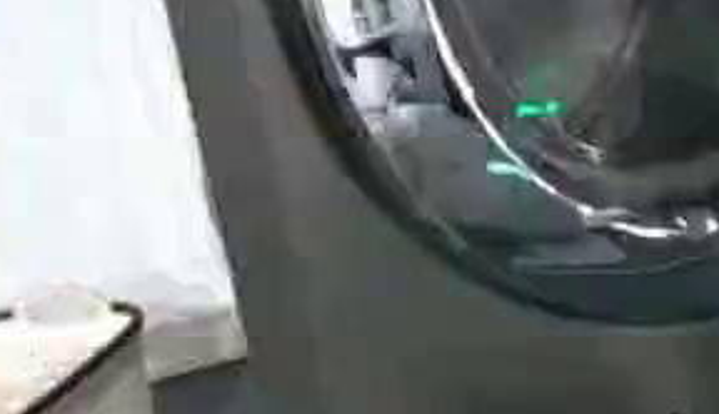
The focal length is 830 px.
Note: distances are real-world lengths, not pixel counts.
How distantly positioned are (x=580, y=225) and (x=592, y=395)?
16.3cm

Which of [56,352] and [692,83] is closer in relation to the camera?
[692,83]

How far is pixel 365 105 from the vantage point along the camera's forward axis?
508mm

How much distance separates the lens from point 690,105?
59.3 centimetres

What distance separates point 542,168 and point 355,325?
166 millimetres

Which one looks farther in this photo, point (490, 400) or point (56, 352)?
point (56, 352)

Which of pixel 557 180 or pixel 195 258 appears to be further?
pixel 195 258

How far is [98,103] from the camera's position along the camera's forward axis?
49.55 inches

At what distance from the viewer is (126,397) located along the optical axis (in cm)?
90.9

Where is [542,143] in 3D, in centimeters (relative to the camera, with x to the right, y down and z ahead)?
(12.6, -4.3, 55.5)

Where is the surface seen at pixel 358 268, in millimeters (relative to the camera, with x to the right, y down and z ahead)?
(1, 42, 561)

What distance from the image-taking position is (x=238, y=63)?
0.53 meters

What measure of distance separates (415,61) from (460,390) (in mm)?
248

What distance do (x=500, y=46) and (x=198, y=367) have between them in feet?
3.04

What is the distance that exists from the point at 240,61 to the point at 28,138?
81.5cm

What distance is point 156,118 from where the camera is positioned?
1.28m

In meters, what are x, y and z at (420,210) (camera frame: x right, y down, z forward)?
(0.041, 0.003, 0.532)

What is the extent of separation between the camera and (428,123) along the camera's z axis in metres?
0.51

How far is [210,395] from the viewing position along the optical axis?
1.23 m

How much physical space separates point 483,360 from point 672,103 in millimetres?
237

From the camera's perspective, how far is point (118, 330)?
975 millimetres
